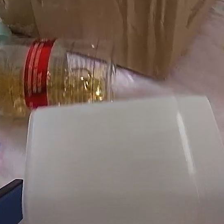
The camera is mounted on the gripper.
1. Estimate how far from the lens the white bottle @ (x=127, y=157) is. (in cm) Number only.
12.1
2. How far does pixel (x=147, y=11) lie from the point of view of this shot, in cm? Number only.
15.4
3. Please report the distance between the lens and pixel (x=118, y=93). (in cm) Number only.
19.3
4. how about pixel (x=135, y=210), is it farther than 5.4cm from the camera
yes
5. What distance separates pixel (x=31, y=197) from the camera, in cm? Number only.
11.3
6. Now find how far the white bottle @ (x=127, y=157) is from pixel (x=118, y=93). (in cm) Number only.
7.8
